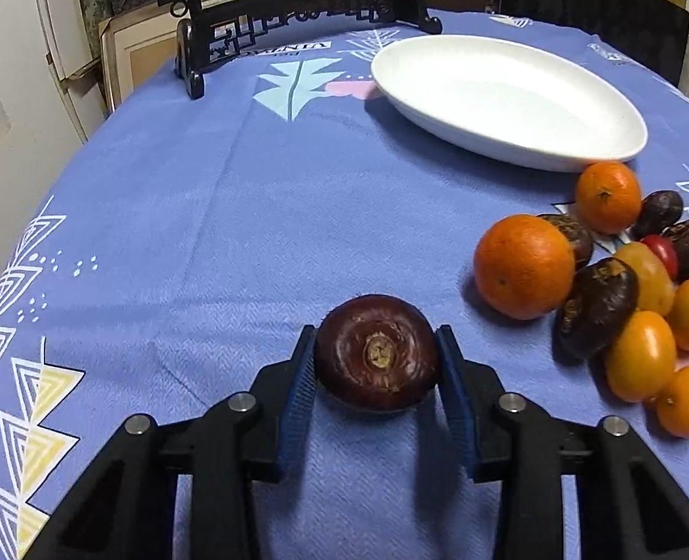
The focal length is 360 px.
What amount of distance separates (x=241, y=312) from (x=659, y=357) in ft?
0.620

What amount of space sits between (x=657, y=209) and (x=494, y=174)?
11.4cm

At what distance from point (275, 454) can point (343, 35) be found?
0.556 metres

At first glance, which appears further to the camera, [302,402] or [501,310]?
[501,310]

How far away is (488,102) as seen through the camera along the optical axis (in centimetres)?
27.5

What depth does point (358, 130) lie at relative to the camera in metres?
0.259

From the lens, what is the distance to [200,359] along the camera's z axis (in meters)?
0.149

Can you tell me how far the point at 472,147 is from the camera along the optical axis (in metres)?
0.204

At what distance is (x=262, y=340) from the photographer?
0.508 ft

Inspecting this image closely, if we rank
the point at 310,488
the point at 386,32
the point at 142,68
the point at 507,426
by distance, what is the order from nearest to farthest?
the point at 507,426 < the point at 310,488 < the point at 386,32 < the point at 142,68

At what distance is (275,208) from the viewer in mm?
209

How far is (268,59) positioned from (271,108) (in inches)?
6.35

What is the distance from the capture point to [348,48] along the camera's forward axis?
40.0 cm

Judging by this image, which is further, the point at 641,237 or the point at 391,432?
the point at 641,237

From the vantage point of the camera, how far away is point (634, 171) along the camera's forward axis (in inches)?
8.45

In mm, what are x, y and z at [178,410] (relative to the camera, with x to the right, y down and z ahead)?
(-73, 58, 135)

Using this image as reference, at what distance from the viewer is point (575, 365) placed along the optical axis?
0.436ft

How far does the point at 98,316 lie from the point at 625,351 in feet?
0.845

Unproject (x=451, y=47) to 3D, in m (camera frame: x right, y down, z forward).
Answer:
(0.114, -0.256, 0.318)

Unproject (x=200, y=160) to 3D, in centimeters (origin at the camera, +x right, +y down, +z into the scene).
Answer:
(-11.5, -9.1, 25.2)

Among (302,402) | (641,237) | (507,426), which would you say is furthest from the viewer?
(641,237)

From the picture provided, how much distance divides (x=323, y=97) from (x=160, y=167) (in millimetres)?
161

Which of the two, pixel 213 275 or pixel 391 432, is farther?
pixel 213 275
